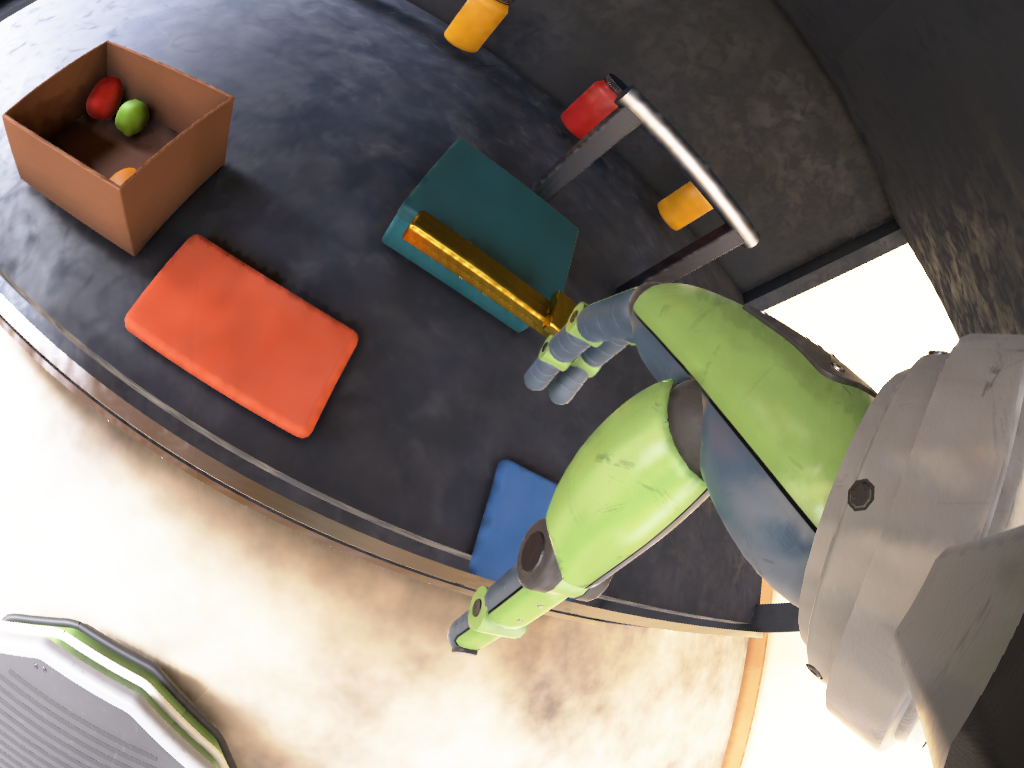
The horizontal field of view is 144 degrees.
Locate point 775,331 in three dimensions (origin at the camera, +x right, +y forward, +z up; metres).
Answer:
(0.055, 0.072, 0.011)

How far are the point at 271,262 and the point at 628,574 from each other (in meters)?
0.444

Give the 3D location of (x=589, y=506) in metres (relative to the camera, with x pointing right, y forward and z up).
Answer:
(0.017, 0.086, -0.027)

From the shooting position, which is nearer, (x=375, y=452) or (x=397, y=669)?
(x=375, y=452)

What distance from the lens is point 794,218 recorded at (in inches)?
27.70

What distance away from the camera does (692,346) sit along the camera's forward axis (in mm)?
82

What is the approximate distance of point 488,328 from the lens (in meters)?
0.377

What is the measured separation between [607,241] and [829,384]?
561 millimetres

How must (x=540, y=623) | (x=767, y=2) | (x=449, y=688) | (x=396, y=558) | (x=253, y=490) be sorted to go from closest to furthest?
(x=253, y=490)
(x=396, y=558)
(x=767, y=2)
(x=449, y=688)
(x=540, y=623)

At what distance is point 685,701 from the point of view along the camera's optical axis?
1.169 meters

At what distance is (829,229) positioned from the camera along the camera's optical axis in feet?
2.246

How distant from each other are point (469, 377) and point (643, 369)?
0.266 meters

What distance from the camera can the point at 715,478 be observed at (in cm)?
6.4

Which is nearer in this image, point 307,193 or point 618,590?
point 307,193

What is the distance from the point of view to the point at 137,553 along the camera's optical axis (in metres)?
0.482

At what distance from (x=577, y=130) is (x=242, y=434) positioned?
64.5 cm

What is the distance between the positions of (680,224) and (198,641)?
47.92 inches

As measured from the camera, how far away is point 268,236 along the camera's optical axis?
10.65 inches

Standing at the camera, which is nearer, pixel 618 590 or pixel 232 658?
pixel 618 590

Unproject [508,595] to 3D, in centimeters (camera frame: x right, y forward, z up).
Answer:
(-0.1, 11.2, -6.4)

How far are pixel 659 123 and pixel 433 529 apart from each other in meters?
0.404

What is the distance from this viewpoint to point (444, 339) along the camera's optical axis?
34.4 centimetres

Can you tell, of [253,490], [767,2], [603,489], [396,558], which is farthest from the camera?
[767,2]
